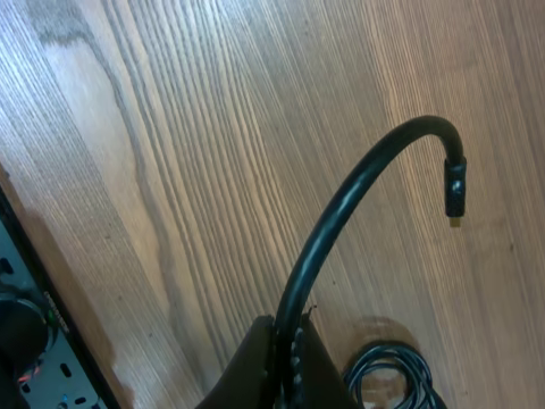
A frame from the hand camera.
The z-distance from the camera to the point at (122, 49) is 32.1 cm.
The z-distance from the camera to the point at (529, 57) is 35.4 cm.
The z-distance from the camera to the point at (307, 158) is 35.4 cm.
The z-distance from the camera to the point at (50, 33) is 31.4 cm.
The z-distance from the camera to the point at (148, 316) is 37.2 cm.
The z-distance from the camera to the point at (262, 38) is 32.9 cm.
